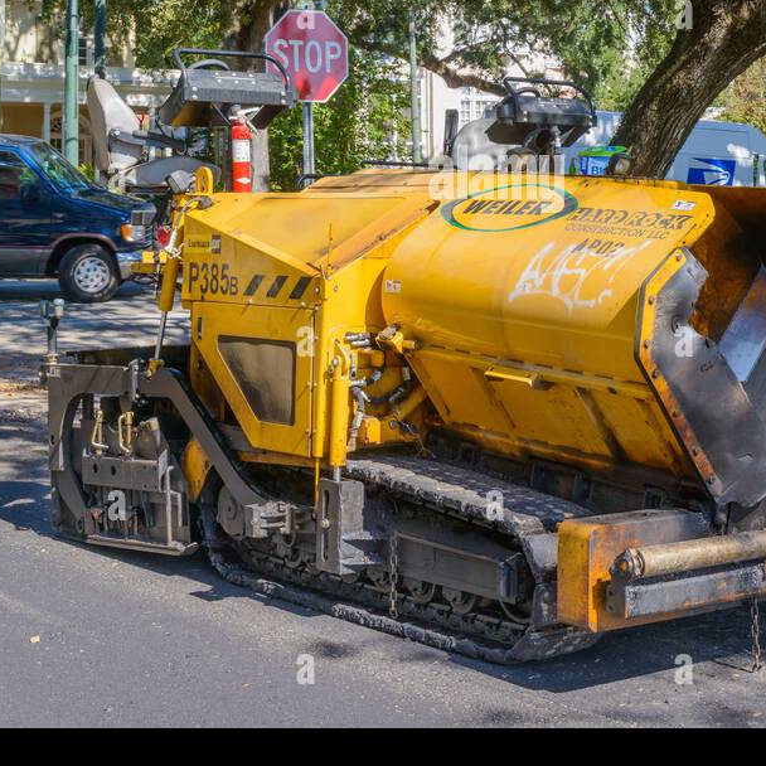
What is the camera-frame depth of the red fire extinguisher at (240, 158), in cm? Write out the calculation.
Edge pixels: (240, 116), (241, 192)
Actual size across the line of sight ≈ 38.5 cm
Size in the image = √((241 − 240)² + (192 − 116)²) = 76 px
Focal length ≈ 1550 px
Distance from the camera = focal length × actual size ÷ size in the image = 1550 × 38.5 ÷ 76 = 785.2 cm
